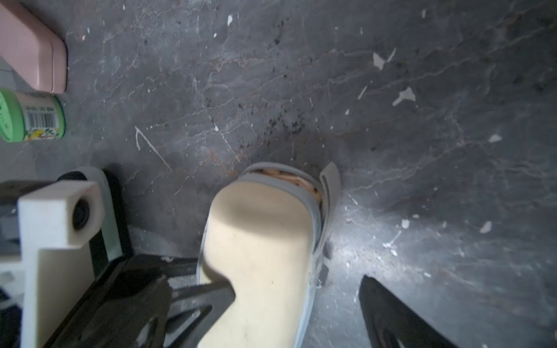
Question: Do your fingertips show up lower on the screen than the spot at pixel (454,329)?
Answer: No

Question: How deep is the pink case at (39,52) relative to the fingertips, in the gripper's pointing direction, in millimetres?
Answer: About 204 mm

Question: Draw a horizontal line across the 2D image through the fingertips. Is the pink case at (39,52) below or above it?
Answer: Above

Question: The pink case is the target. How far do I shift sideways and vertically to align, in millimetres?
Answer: Left by 276 mm; up by 106 mm

